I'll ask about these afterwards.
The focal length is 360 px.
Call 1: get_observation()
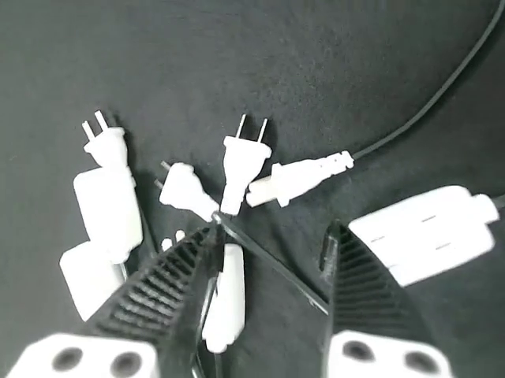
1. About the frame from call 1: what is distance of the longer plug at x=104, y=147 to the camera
~8.7 inches
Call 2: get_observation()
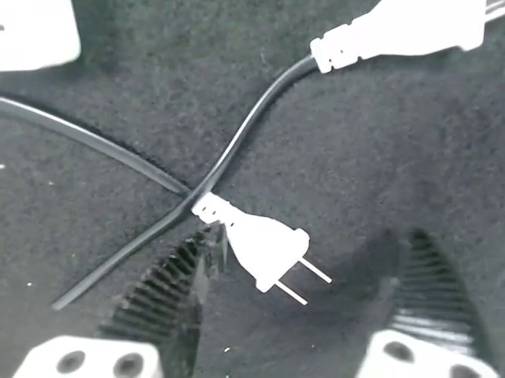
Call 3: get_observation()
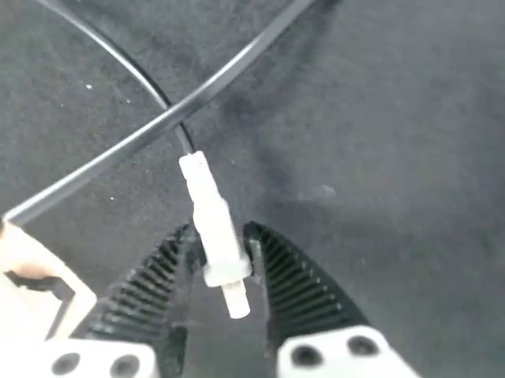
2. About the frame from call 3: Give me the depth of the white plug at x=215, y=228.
~4.5 inches
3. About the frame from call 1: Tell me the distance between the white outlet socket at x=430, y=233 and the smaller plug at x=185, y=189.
~4.7 inches
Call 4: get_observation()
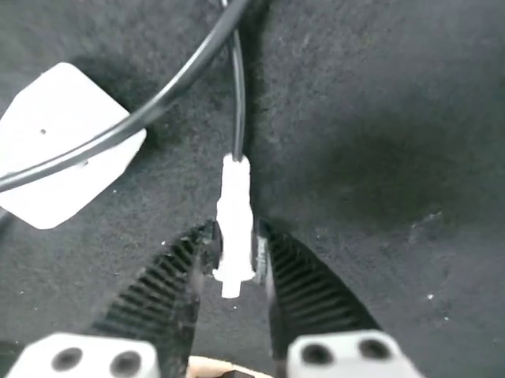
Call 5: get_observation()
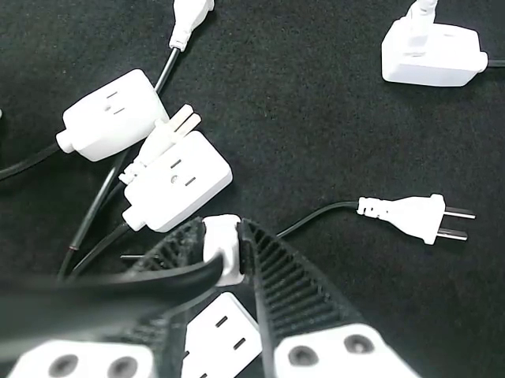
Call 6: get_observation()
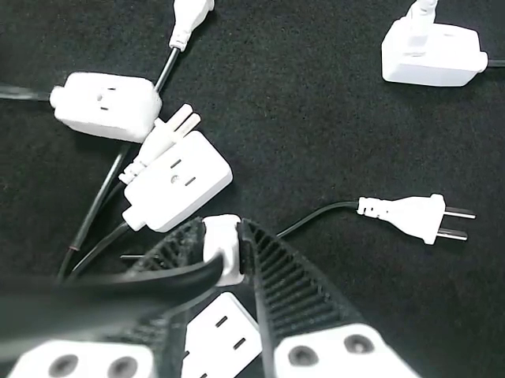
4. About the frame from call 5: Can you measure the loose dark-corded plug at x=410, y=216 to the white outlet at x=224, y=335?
~4.1 inches
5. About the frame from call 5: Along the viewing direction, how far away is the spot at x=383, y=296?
~6.9 inches
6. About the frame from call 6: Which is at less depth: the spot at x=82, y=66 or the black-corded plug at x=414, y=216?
the black-corded plug at x=414, y=216
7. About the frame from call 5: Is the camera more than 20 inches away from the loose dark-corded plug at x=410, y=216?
nope
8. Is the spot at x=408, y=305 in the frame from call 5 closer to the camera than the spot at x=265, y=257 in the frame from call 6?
nope
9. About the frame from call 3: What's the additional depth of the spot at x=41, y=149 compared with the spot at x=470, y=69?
~1.3 inches
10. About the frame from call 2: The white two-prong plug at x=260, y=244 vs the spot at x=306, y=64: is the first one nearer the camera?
nope
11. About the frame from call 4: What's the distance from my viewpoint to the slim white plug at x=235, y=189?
~4.3 inches
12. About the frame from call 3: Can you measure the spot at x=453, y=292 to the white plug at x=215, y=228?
~4.5 inches
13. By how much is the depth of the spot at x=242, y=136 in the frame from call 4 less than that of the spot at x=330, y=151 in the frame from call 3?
1.2 inches
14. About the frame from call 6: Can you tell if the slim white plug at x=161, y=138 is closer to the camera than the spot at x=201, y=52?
yep
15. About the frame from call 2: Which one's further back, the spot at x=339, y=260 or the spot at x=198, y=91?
the spot at x=339, y=260
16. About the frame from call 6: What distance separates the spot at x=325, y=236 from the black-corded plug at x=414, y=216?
~1.7 inches
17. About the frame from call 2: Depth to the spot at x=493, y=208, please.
~4.6 inches
